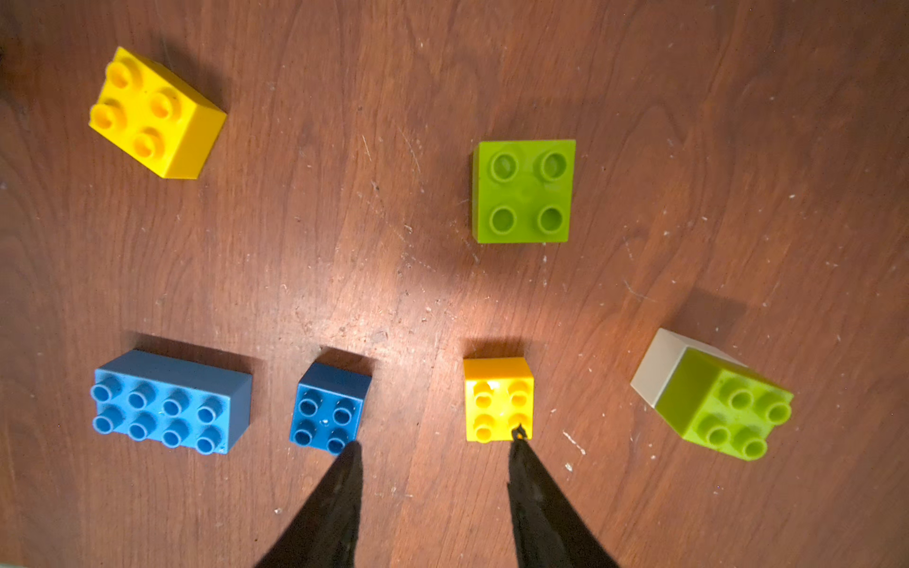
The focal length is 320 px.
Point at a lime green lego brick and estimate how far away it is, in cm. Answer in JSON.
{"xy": [522, 172], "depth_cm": 10.5}
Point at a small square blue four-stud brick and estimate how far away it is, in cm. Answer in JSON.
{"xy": [333, 389], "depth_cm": 15.0}
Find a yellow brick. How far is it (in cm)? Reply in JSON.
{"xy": [153, 115], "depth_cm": 12.0}
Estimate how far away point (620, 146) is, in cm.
13.9
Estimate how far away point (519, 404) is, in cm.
14.5
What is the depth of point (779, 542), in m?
0.19
